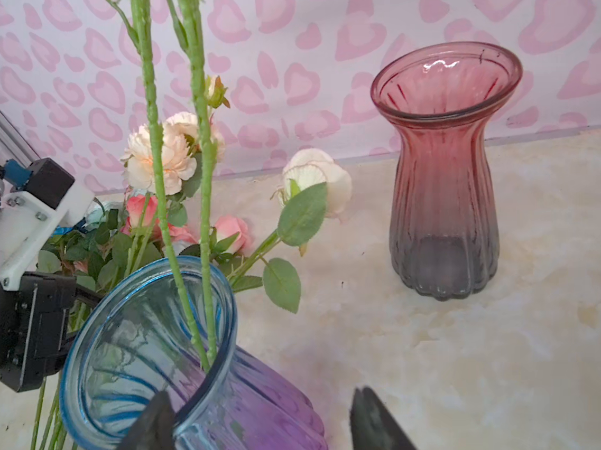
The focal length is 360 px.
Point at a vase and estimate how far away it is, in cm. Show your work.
Location: (441, 90)
Edge pixels: (419, 292), (451, 43)
Span in pixels = √((451 − 419)² + (292 − 43)²) = 251 px
Physical span ≈ 22.5 cm
Distance = focal length × physical span ÷ span in pixels = 360 × 22.5 ÷ 251 = 32.3 cm
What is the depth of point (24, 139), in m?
0.78
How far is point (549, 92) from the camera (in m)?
0.46
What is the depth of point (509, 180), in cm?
44.4
